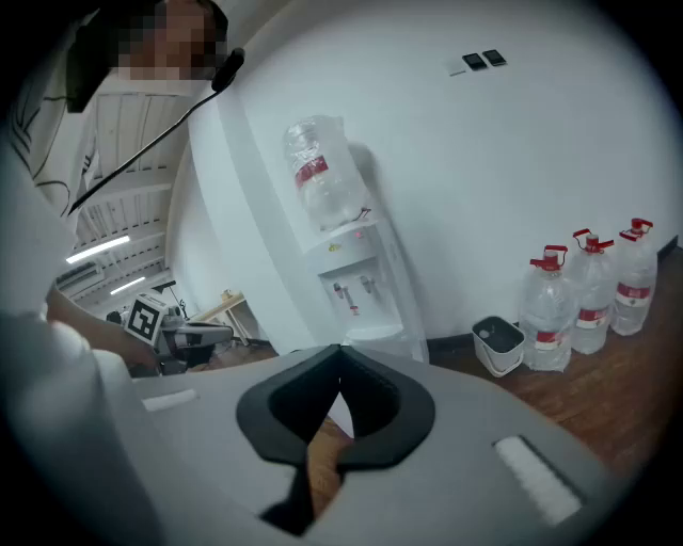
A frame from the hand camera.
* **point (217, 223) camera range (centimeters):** 95.4
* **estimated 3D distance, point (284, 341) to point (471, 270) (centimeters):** 116.5
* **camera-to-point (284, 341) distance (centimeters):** 101.0
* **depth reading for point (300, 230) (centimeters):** 93.7
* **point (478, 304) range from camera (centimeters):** 65.6
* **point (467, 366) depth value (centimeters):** 65.1
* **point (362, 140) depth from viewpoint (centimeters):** 64.2
